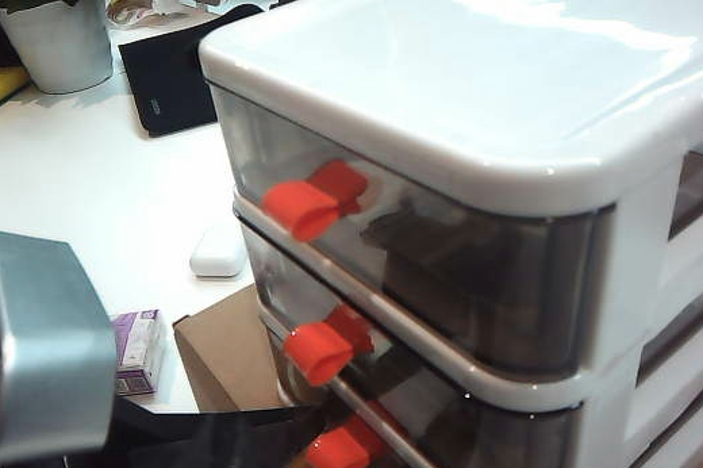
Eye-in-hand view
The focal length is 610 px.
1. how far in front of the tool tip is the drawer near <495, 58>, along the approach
Roughly 82 mm ahead of the tips.
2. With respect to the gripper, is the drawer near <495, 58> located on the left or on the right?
Confirmed: right.
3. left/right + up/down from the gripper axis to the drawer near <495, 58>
Move the gripper 57 mm right and 34 mm up.
